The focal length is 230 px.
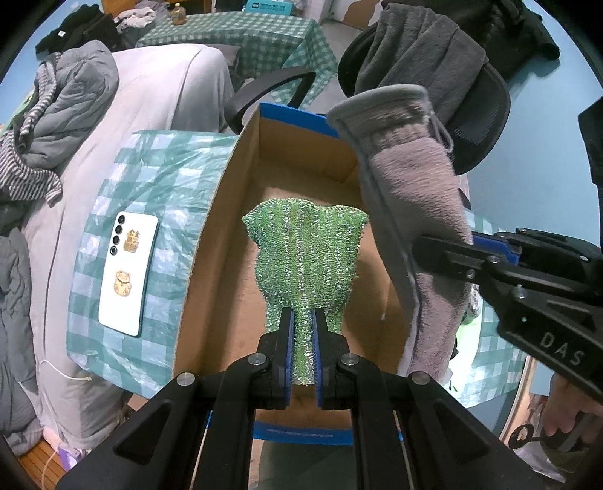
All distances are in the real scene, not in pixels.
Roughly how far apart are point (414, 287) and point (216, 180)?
10.80 inches

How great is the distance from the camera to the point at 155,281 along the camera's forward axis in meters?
0.251

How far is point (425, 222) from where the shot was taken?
4.16 inches

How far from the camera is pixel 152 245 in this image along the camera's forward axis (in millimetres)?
257

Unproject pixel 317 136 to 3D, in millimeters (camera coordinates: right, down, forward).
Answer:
(19, -131, 234)

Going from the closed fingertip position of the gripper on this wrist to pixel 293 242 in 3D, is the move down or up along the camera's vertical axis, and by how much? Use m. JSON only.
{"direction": "up", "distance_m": 0.041}

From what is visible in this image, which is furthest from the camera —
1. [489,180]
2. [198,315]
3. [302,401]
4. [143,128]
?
[489,180]

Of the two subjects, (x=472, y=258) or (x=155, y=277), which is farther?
(x=155, y=277)

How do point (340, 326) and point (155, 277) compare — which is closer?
point (340, 326)

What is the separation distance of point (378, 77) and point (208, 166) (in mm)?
488

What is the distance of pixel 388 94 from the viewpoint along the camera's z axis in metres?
0.085

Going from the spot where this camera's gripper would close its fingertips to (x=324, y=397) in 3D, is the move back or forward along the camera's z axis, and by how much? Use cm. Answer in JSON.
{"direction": "back", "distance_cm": 6.5}

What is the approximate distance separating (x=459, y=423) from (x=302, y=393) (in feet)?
0.750

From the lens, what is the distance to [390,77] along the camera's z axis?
1.377 ft

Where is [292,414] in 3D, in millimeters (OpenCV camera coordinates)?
(-8, 162, 193)

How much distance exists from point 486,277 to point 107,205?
0.413 m

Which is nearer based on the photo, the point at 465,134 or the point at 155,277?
the point at 155,277

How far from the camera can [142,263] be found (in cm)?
24.7

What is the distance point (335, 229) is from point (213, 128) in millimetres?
1100

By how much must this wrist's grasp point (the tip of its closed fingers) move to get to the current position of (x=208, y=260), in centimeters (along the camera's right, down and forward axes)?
(-8.3, -2.9, 6.8)

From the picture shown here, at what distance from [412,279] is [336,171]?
0.213 meters

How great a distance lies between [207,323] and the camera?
0.232m

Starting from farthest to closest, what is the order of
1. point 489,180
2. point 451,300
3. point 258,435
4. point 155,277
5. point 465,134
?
point 489,180, point 465,134, point 155,277, point 258,435, point 451,300

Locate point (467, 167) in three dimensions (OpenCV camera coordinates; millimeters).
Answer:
(431, -222, 450)

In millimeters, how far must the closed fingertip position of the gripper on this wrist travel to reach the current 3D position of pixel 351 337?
177

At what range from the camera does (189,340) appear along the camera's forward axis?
0.173m

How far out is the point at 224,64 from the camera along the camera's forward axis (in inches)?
30.38
